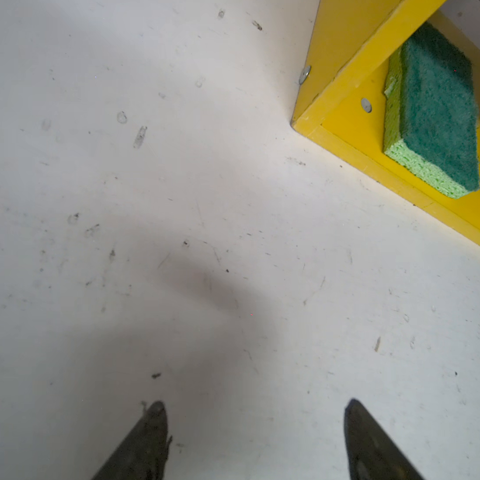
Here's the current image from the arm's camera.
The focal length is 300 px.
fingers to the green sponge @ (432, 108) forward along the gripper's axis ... 5.7 inches
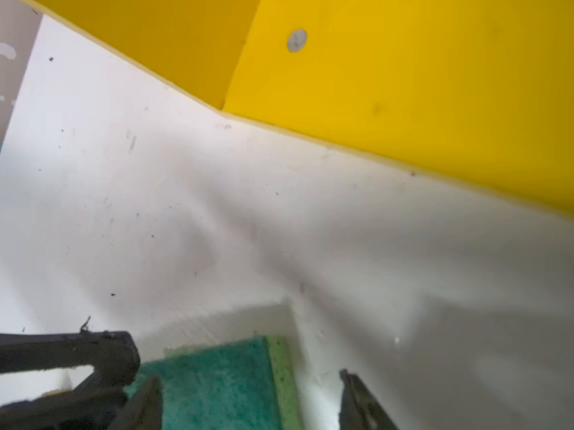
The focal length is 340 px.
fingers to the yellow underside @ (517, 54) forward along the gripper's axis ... 1.7 inches
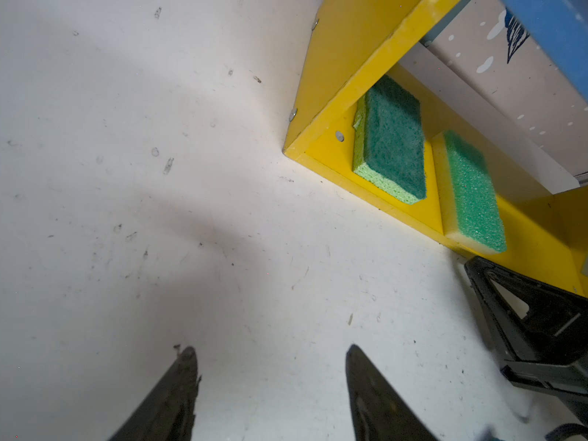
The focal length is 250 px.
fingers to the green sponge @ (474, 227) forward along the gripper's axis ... 5.6 inches
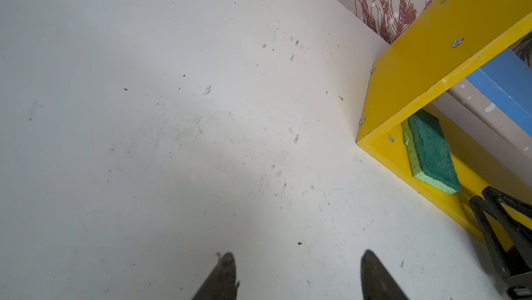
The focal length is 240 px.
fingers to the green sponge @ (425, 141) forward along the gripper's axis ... 8.5 inches
